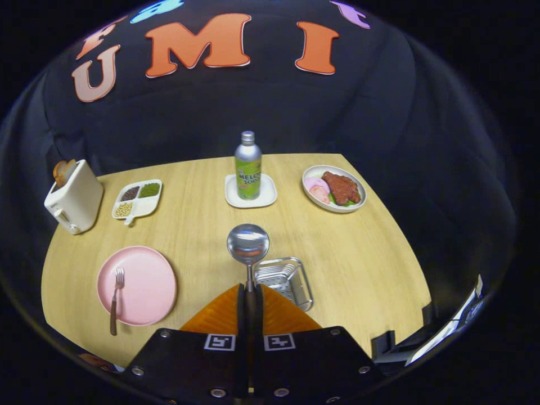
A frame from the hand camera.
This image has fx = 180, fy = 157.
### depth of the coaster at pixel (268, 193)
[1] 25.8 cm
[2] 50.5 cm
2

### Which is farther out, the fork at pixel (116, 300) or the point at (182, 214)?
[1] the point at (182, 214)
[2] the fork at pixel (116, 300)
1

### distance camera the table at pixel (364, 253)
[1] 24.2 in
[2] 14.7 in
2

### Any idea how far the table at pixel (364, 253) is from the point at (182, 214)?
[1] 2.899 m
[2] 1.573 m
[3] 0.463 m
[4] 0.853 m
3

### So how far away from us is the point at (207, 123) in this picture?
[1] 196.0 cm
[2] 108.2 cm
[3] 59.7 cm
3

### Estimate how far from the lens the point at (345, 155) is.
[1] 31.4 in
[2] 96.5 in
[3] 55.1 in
1

